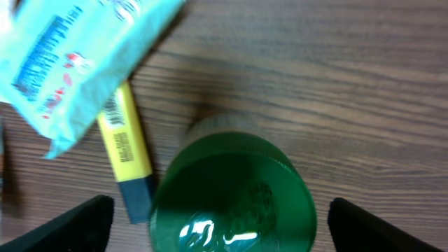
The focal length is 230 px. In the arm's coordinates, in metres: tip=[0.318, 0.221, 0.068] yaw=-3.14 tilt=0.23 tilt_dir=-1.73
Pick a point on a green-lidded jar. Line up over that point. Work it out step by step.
Green-lidded jar: at (234, 205)
Where the gripper would land: (221, 208)
Gap right in the picture ≈ 0.003 m
Gap up in the picture ≈ 0.011 m
Picture right, in the arm's axes = (cos(yaw), sin(yaw)) = (cos(-3.14), sin(-3.14)) = (-1.000, -0.002)
Picture up, in the arm's axes = (-sin(yaw), cos(yaw)) = (0.002, -1.000)
Move = gap right · picture right + gap up · picture up = 0.003 · (-1.000, -0.002) + 0.011 · (0.002, -1.000) = (-0.003, -0.011) m
Goal = tip + move = (0.318, 0.221) + (-0.003, -0.011) = (0.315, 0.210) m
Length of the move = √((-0.003)² + (-0.011)²) = 0.011 m
Already lined up (within 0.02 m)? 0.011 < 0.02, so yes
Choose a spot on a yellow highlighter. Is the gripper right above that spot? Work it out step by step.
Yellow highlighter: at (119, 122)
Where the gripper would land: (221, 208)
Gap right in the picture ≈ -0.065 m
Gap up in the picture ≈ 0.025 m
Picture right, in the arm's axes = (cos(yaw), sin(yaw)) = (cos(-3.14), sin(-3.14)) = (-1.000, -0.002)
Picture up, in the arm's axes = (-sin(yaw), cos(yaw)) = (0.002, -1.000)
Move = gap right · picture right + gap up · picture up = -0.065 · (-1.000, -0.002) + 0.025 · (0.002, -1.000) = (0.065, -0.025) m
Goal = tip + move = (0.318, 0.221) + (0.065, -0.025) = (0.383, 0.196) m
Length of the move = √(0.065² + (-0.025)²) = 0.070 m
Lined up (within 0.02 m)? 0.070 ≥ 0.02, so no
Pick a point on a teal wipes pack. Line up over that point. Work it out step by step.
Teal wipes pack: at (77, 43)
Where the gripper would land: (221, 208)
Gap right in the picture ≈ -0.077 m
Gap up in the picture ≈ 0.072 m
Picture right, in the arm's axes = (cos(yaw), sin(yaw)) = (cos(-3.14), sin(-3.14)) = (-1.000, -0.002)
Picture up, in the arm's axes = (-sin(yaw), cos(yaw)) = (0.002, -1.000)
Move = gap right · picture right + gap up · picture up = -0.077 · (-1.000, -0.002) + 0.072 · (0.002, -1.000) = (0.077, -0.072) m
Goal = tip + move = (0.318, 0.221) + (0.077, -0.072) = (0.395, 0.149) m
Length of the move = √(0.077² + (-0.072)²) = 0.105 m
Already lined up (within 0.02 m)? 0.105 ≥ 0.02, so no
